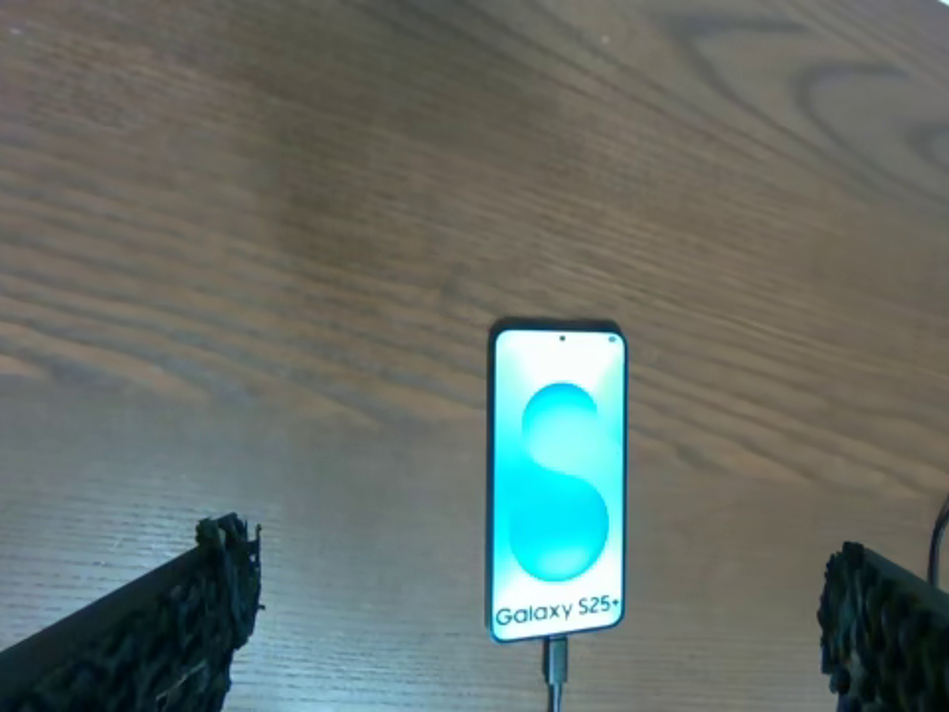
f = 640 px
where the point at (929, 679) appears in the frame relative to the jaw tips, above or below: below
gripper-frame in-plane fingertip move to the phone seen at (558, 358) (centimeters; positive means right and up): 1.0, -7.5
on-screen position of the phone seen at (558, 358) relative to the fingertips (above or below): above
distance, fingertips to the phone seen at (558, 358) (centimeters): 23.9
